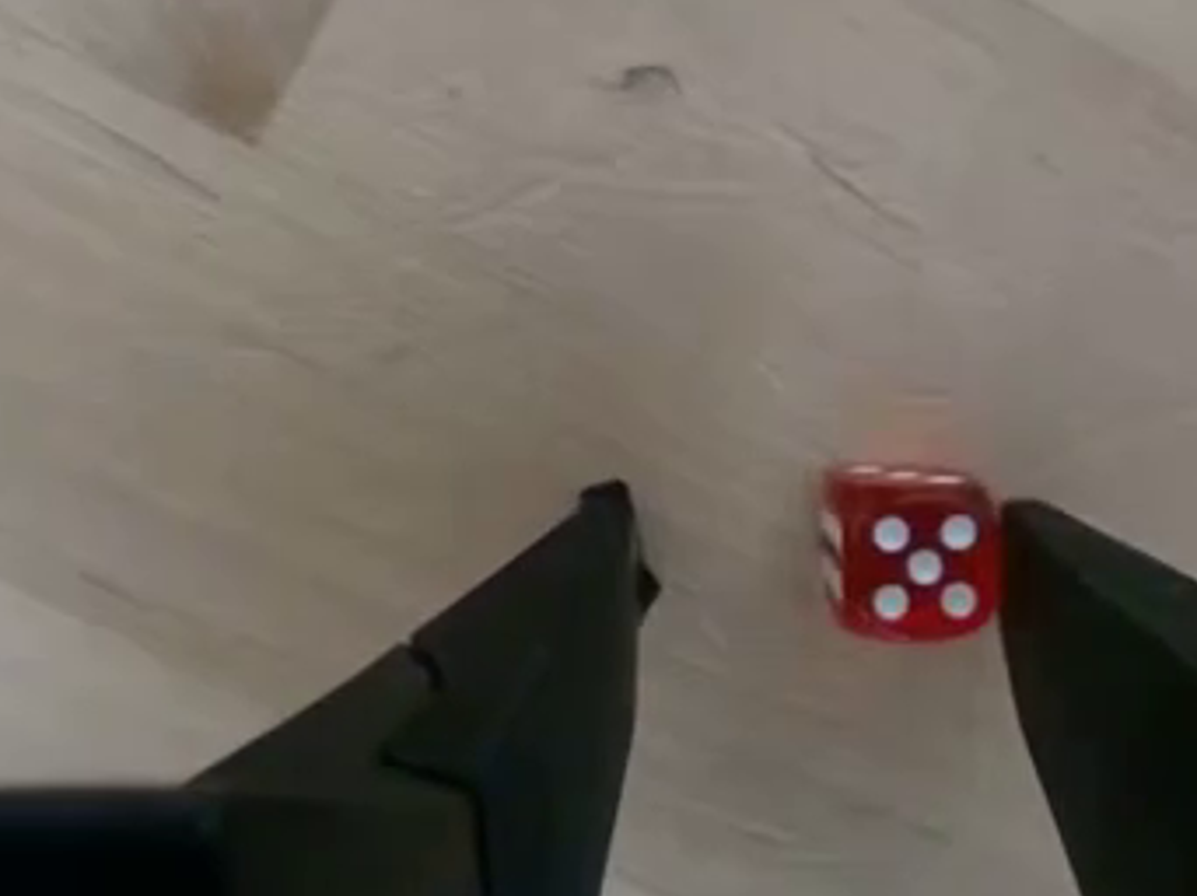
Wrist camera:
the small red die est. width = 16 mm
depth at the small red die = 102 mm
